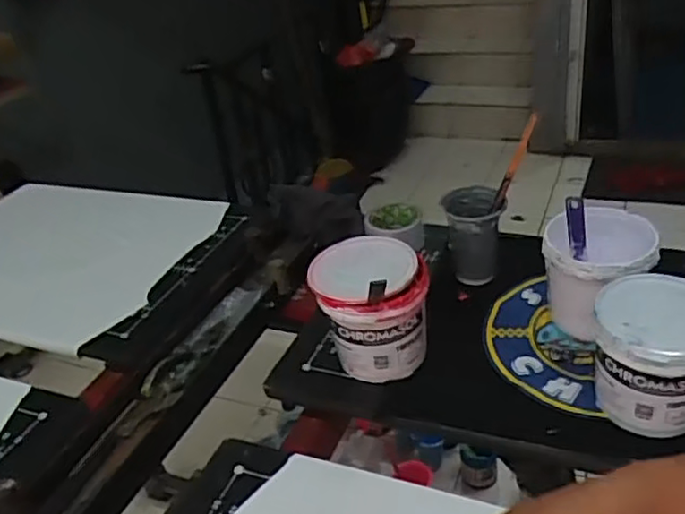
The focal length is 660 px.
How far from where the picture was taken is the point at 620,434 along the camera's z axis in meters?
0.672

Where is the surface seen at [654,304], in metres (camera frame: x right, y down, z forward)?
(0.316, 0.048, 0.647)

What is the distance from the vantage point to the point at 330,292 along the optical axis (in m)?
0.757

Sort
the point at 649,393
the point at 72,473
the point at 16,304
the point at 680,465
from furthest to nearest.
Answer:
the point at 16,304
the point at 72,473
the point at 649,393
the point at 680,465

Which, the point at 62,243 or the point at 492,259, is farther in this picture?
the point at 62,243

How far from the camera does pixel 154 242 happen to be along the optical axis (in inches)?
50.03

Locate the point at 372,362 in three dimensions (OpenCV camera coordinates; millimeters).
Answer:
(35, 123, 769)

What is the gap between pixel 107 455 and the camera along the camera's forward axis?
74.2cm

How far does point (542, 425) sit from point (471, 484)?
3.415 ft

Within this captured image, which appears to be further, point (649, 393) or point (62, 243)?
point (62, 243)

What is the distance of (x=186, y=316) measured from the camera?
3.241 feet

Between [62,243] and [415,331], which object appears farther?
[62,243]

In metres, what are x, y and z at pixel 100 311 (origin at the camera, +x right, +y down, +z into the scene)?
(-0.451, 0.101, 1.255)

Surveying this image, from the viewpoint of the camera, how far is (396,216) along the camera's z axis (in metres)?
1.072

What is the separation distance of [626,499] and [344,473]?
0.393 m

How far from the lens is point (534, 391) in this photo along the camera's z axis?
73.4 centimetres

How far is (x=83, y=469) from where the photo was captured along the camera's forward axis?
737 mm

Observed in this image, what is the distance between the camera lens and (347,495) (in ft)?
2.155

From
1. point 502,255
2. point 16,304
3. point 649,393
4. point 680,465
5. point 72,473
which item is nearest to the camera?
point 680,465

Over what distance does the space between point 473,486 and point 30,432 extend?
1162 millimetres

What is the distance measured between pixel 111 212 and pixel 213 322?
485 millimetres

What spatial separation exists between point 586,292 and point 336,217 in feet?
1.506

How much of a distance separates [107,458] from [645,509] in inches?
23.16
